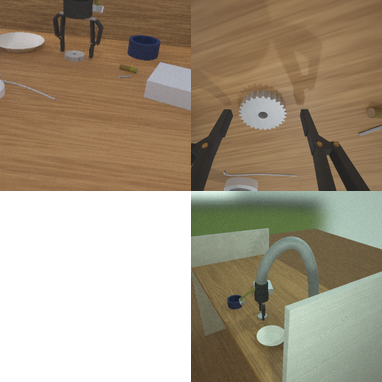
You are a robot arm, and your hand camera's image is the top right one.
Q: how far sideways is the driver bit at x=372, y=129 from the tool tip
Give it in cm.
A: 17 centimeters to the right, more or less.
